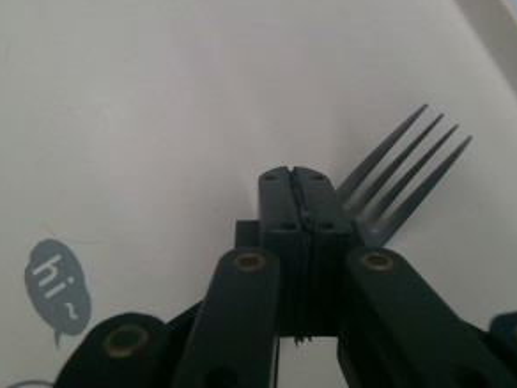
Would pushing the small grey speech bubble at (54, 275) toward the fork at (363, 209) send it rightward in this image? Yes.
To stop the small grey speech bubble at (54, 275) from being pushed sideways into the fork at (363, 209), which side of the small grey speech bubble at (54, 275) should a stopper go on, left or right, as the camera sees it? Right.
